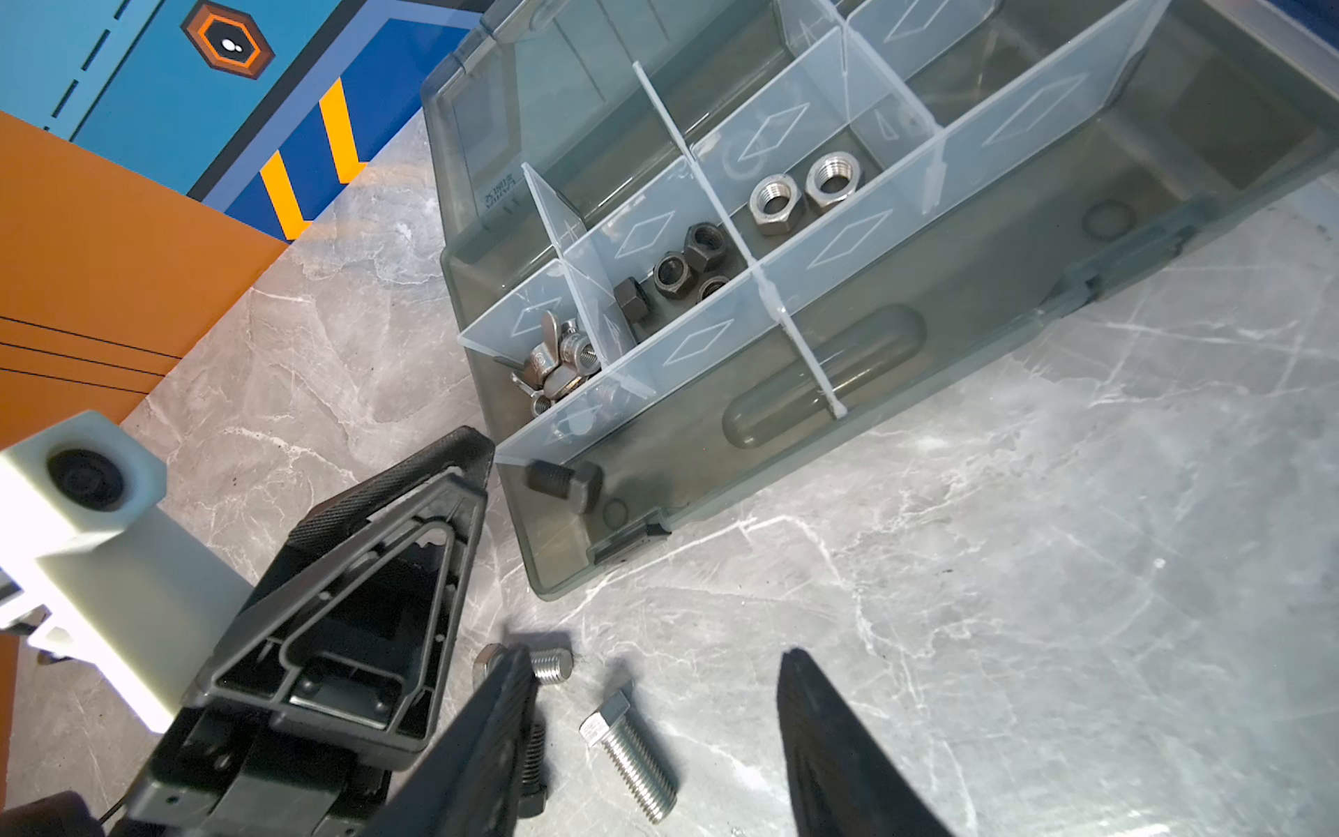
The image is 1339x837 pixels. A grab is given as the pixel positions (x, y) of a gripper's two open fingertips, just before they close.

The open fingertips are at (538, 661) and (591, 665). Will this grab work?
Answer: Yes

